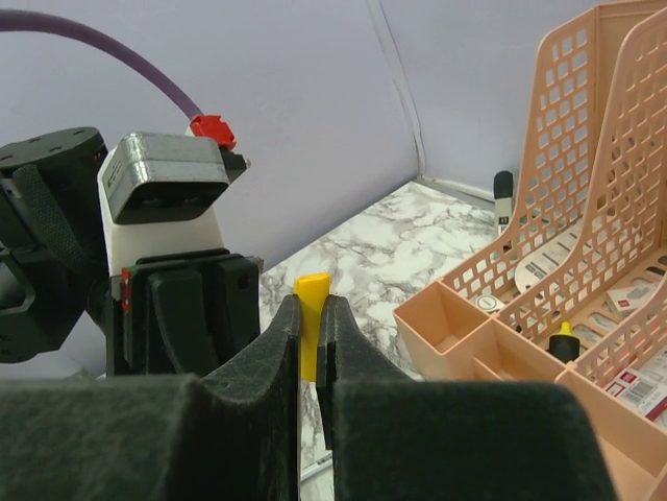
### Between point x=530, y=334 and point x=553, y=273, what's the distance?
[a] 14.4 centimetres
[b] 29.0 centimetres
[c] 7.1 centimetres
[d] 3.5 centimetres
c

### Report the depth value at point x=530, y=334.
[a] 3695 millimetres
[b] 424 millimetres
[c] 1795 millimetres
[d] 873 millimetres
b

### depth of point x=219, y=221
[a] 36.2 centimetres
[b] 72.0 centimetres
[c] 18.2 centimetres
b

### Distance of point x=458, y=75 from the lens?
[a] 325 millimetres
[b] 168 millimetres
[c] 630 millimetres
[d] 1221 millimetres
c

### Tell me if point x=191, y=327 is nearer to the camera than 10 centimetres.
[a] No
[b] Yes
a

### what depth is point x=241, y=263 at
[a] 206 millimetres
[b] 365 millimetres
a

